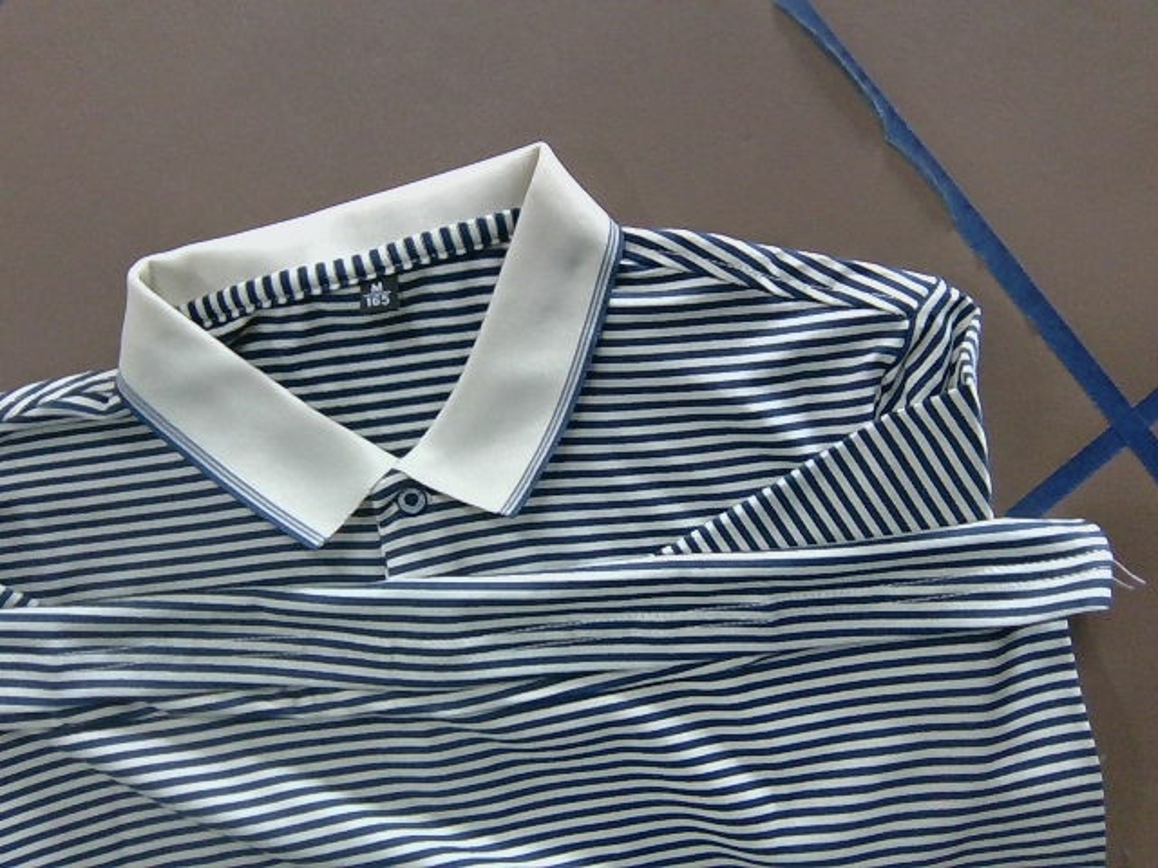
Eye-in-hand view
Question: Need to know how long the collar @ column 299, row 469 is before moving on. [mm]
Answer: around 169 millimetres

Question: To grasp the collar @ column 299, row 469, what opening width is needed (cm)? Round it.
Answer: around 11 centimetres

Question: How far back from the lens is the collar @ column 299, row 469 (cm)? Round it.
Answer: around 31 centimetres

